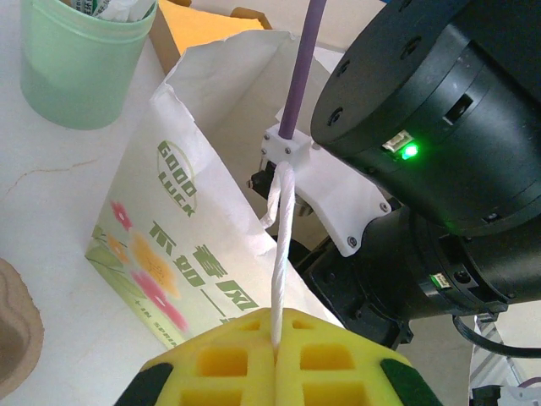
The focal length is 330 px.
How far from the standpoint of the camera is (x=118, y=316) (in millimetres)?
325

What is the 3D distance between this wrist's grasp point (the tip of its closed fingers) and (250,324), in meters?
0.015

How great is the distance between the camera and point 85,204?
0.351 metres

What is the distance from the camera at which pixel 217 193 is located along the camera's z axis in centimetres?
13.5

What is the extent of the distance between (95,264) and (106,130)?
0.168 metres

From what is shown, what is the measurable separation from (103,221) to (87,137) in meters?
0.190

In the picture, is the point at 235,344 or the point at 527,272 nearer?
the point at 235,344

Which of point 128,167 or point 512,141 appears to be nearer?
point 512,141

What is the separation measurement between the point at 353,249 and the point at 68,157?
0.332 meters

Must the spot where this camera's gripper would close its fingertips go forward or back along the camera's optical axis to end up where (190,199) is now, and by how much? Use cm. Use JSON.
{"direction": "forward", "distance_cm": 5.2}

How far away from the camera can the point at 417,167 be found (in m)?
0.089

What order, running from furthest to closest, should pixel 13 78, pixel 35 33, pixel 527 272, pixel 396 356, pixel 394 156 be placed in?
pixel 13 78, pixel 35 33, pixel 527 272, pixel 394 156, pixel 396 356

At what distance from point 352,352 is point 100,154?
1.279ft

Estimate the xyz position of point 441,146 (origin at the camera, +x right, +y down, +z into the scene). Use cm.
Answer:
(4.3, -1.4, 8.3)

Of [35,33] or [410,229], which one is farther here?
[35,33]

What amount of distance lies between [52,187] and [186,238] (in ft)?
0.834

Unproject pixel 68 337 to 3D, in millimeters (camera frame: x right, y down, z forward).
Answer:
(-182, 122, 296)

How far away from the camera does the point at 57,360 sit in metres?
0.286

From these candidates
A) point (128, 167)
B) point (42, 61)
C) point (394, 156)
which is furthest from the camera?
point (42, 61)

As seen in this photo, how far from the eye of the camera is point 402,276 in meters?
0.154

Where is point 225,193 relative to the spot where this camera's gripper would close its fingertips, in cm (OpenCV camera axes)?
(-2.0, -3.9, 4.1)

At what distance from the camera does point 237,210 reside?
13.5 cm

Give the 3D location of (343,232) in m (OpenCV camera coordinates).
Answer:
(0.038, 0.015, 0.173)

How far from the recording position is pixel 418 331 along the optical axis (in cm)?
21.8

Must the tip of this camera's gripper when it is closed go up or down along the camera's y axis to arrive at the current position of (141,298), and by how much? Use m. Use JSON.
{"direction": "down", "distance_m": 0.047}

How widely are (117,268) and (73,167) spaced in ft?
0.491

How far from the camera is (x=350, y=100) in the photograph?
0.318ft
